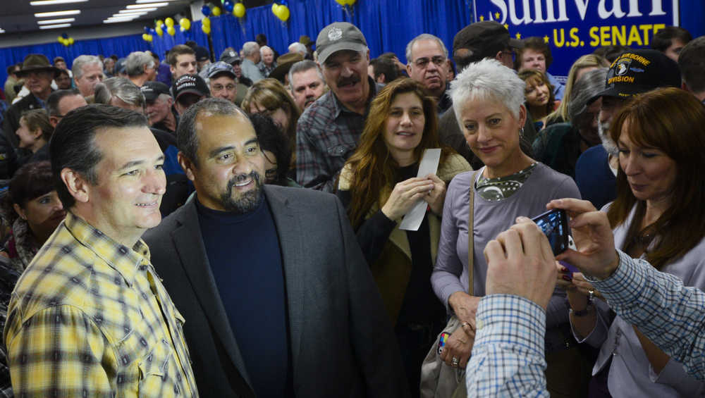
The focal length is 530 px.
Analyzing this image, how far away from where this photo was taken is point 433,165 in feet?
7.31

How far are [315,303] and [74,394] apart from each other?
0.76 m

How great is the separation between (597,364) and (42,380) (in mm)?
1531

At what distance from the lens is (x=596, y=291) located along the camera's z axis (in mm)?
1653

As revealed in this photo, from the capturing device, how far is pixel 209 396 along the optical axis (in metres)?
1.57

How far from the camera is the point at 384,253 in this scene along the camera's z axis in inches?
87.3

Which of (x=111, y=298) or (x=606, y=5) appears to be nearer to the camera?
(x=111, y=298)

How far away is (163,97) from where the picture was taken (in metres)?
3.94

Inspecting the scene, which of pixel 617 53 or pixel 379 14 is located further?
pixel 379 14

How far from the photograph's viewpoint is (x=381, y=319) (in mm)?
1819

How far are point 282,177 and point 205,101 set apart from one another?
899mm

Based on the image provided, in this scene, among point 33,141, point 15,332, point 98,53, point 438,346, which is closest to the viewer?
point 15,332

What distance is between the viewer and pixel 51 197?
2.52 m

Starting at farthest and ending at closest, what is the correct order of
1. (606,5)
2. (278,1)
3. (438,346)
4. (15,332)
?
(278,1) > (606,5) > (438,346) > (15,332)

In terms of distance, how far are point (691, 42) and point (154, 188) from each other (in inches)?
115

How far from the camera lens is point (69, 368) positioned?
107 centimetres

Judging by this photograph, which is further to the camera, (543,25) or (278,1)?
(278,1)

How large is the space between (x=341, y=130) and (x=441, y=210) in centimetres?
90

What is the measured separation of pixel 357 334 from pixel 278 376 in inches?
11.6

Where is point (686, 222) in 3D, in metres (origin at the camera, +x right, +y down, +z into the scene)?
(0.93, 0.07, 1.47)

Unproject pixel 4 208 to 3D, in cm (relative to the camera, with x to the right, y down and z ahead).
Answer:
(-173, 5, 262)

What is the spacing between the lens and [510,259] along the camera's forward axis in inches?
36.7

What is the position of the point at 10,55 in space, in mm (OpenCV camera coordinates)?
(-17296, -7283, 26719)
